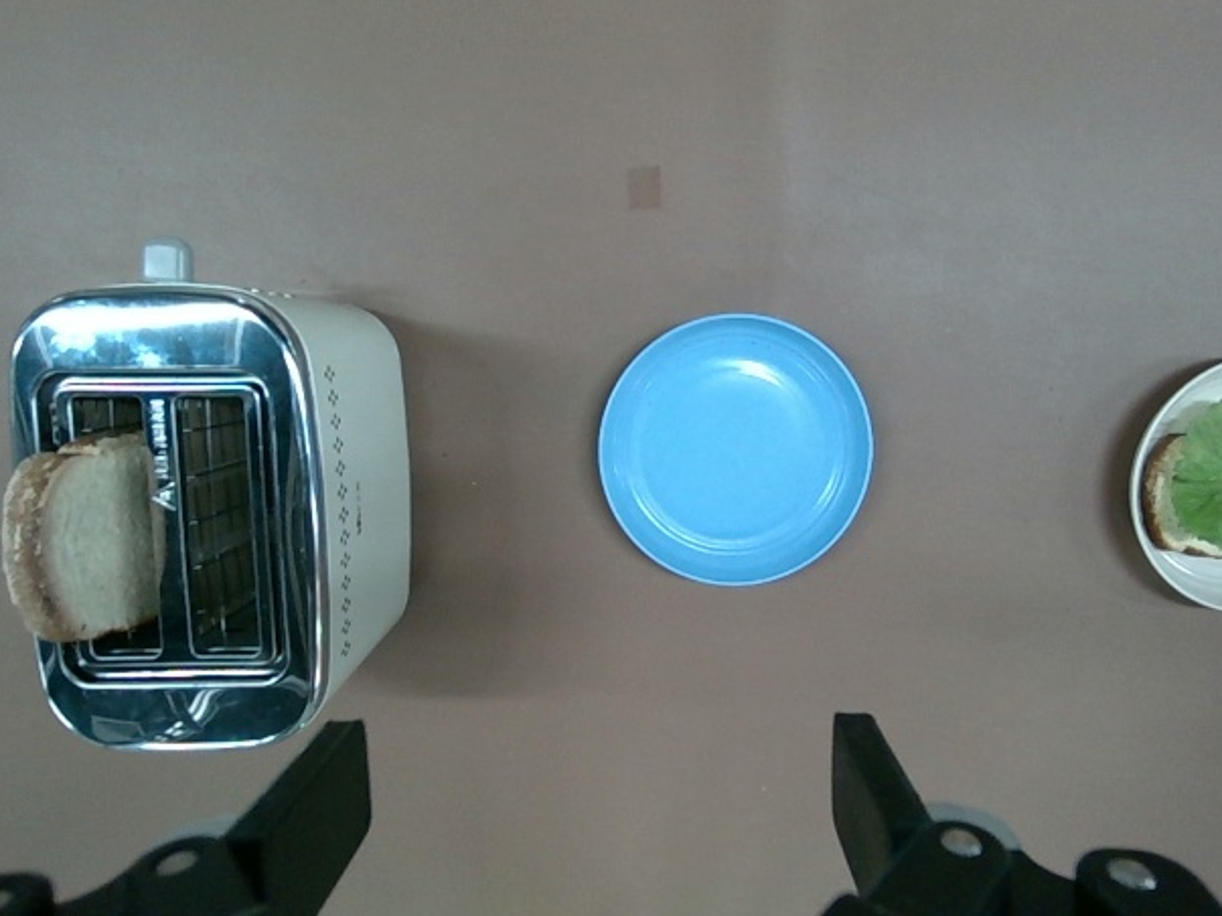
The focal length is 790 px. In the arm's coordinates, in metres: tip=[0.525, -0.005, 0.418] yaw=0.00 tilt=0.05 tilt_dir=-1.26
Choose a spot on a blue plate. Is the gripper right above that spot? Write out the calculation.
Blue plate: pixel (736, 438)
Where the gripper would land: (632, 447)
Gap right in the image ≈ 0.077 m
Gap up in the image ≈ 0.004 m
Image right, in the arm's axes = (cos(yaw), sin(yaw)) = (cos(0.00), sin(0.00)) = (1.000, 0.000)
Image up, in the arm's axes = (-sin(yaw), cos(yaw)) = (0.000, 1.000)
Move = gap right × image right + gap up × image up = 0.077 × (1.000, 0.000) + 0.004 × (0.000, 1.000) = (0.077, 0.004) m
Goal = tip + move = (0.525, -0.005) + (0.077, 0.004) = (0.602, -0.001) m
Length of the move = √(0.077² + 0.004²) = 0.077 m
Lined up (within 0.02 m)? 0.077 ≥ 0.02, so no
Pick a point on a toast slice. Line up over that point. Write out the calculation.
Toast slice: pixel (84, 519)
Where the gripper would land: (632, 447)
Gap right in the image ≈ -0.265 m
Gap up in the image ≈ -0.002 m
Image right, in the arm's axes = (cos(yaw), sin(yaw)) = (cos(0.00), sin(0.00)) = (1.000, 0.000)
Image up, in the arm's axes = (-sin(yaw), cos(yaw)) = (0.000, 1.000)
Move = gap right × image right + gap up × image up = -0.265 × (1.000, 0.000) + (-0.002) × (0.000, 1.000) = (-0.265, -0.002) m
Goal = tip + move = (0.525, -0.005) + (-0.265, -0.002) = (0.260, -0.007) m
Length of the move = √((-0.265)² + (-0.002)²) = 0.265 m
Already lined up (within 0.02 m)? 0.265 ≥ 0.02, so no
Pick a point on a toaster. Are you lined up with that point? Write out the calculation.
Toaster: pixel (264, 398)
Where the gripper would land: (632, 447)
Gap right in the image ≈ -0.184 m
Gap up in the image ≈ 0.054 m
Image right, in the arm's axes = (cos(yaw), sin(yaw)) = (cos(0.00), sin(0.00)) = (1.000, 0.000)
Image up, in the arm's axes = (-sin(yaw), cos(yaw)) = (0.000, 1.000)
Move = gap right × image right + gap up × image up = -0.184 × (1.000, 0.000) + 0.054 × (0.000, 1.000) = (-0.184, 0.054) m
Goal = tip + move = (0.525, -0.005) + (-0.184, 0.054) = (0.341, 0.049) m
Length of the move = √((-0.184)² + 0.054²) = 0.192 m
Lined up (within 0.02 m)? 0.192 ≥ 0.02, so no
